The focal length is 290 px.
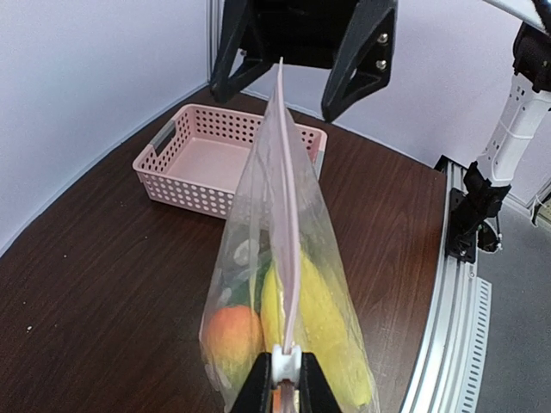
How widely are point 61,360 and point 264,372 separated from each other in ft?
1.326

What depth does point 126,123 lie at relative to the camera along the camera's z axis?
59.7 centimetres

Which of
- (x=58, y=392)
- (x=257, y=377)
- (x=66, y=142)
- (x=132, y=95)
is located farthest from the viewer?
(x=132, y=95)

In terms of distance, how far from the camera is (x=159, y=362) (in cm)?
32.1

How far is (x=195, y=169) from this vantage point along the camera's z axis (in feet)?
1.785

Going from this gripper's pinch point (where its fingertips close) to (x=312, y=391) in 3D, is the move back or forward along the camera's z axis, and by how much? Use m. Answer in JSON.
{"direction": "back", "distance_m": 0.025}

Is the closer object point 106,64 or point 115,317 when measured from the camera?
point 115,317

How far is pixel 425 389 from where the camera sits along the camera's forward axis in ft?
1.074

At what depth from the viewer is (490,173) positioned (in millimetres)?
393

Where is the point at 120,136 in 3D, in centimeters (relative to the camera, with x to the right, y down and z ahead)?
(-38.5, -18.8, 59.8)

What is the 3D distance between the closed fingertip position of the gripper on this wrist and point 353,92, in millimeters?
146

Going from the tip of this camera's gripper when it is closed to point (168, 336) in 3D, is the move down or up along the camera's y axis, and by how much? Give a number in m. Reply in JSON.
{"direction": "down", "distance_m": 0.110}

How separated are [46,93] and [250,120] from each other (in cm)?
40.7

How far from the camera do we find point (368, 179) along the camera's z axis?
58.4 centimetres

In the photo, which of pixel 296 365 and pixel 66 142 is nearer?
pixel 296 365

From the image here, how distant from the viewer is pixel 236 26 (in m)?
0.151

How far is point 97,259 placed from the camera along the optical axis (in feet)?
1.310

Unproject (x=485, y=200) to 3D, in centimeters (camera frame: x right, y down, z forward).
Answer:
(35.8, -2.6, 42.5)

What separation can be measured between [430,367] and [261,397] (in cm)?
40.0

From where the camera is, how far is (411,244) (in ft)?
1.602

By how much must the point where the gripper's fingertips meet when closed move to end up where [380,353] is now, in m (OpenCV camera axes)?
(0.137, 0.141, 0.268)

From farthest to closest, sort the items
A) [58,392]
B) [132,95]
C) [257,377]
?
[132,95] > [58,392] > [257,377]

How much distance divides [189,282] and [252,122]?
32.5cm

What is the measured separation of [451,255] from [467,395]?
256 millimetres

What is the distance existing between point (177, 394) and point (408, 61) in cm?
75.8

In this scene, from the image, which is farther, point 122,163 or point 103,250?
point 122,163

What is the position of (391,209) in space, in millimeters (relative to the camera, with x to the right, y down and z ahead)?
(211, -12, 538)
